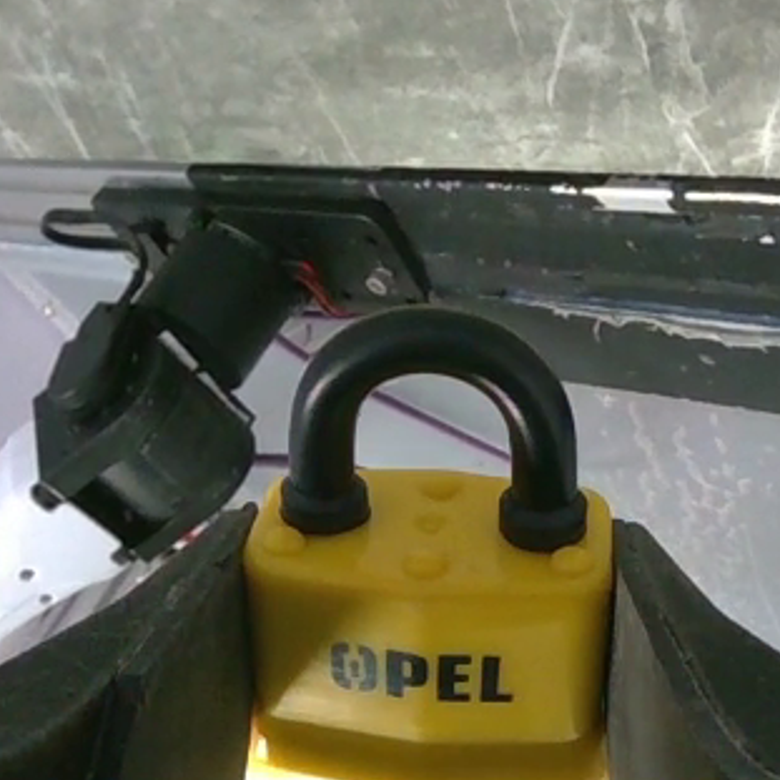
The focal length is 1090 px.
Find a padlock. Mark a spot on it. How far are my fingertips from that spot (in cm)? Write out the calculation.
Where the fingertips would meet: pixel (436, 528), depth: about 14.9 cm
Padlock: pixel (425, 573), depth: about 12.3 cm
Forward = object depth - fingertip depth = 12.3 - 14.9 = -2.6 cm
Right of the fingertips: about 0.0 cm
Down from the fingertips: about 0.2 cm
Total distance = sqrt(forward^2 + right^2 + down^2) = sqrt((-2.6)^2 + 0.0^2 + 0.2^2) = 2.6 cm
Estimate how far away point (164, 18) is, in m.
0.421
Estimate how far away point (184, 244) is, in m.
0.496
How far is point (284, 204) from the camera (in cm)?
47.7
